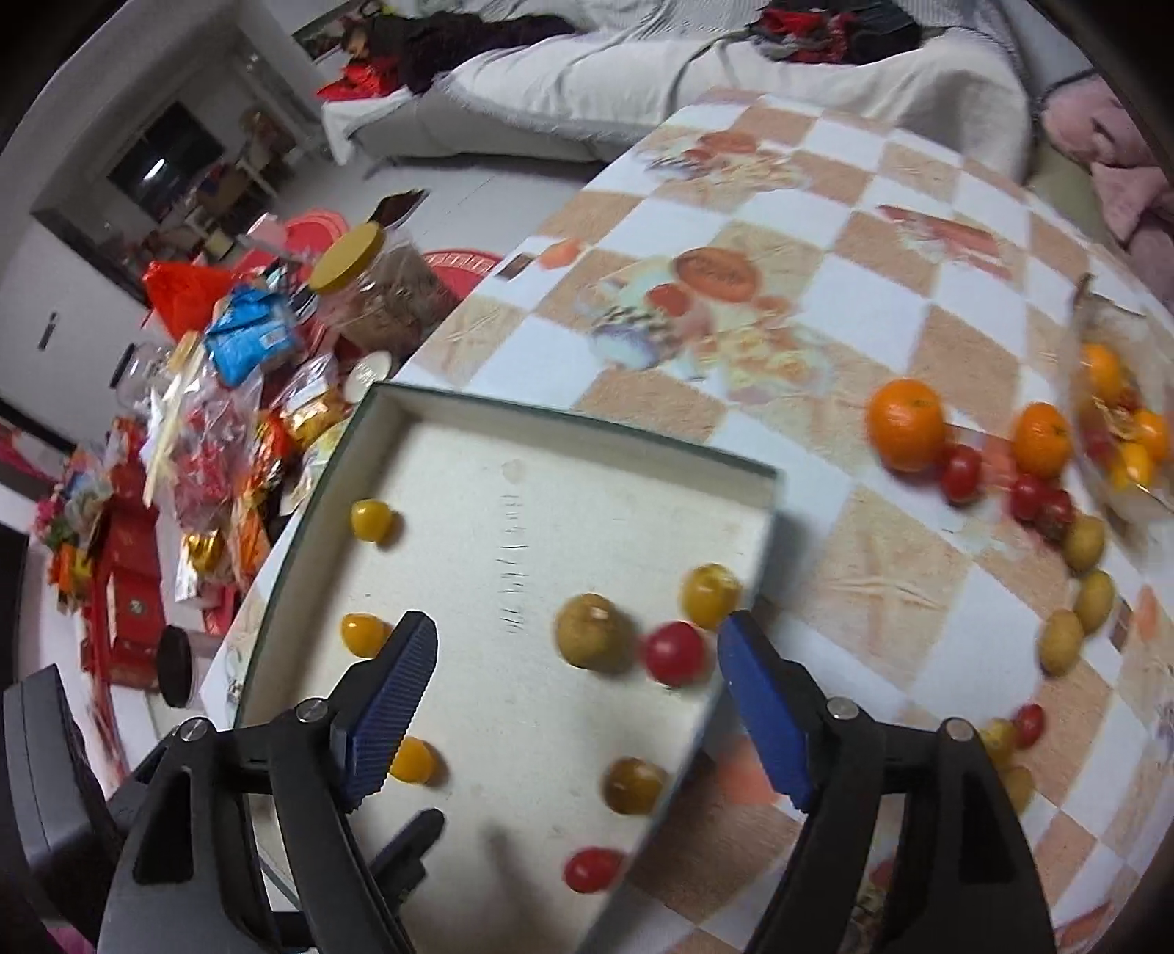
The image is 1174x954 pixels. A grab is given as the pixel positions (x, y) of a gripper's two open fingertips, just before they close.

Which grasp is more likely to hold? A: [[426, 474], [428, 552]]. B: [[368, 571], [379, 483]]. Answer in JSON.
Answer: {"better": "B", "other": "misses"}

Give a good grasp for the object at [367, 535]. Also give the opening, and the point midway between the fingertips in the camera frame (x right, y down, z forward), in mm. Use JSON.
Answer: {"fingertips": [[363, 564], [398, 487]], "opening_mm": 44, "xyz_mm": [-102, 13, 220]}

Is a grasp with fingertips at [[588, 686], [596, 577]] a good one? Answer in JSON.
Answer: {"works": true}

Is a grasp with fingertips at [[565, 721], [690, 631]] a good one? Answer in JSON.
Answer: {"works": false, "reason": "misses"}

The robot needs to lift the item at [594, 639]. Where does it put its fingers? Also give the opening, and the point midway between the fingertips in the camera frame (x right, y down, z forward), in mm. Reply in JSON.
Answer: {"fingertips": [[549, 687], [629, 571]], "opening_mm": 56, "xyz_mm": [5, 50, 171]}

